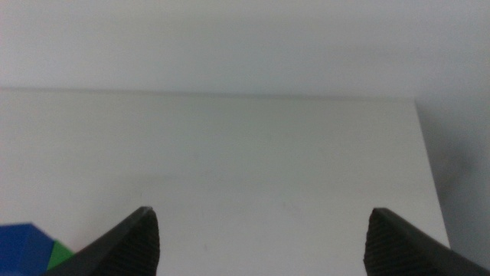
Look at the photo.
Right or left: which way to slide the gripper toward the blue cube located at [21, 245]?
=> left
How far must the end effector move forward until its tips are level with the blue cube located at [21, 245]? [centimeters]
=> 21.0 cm
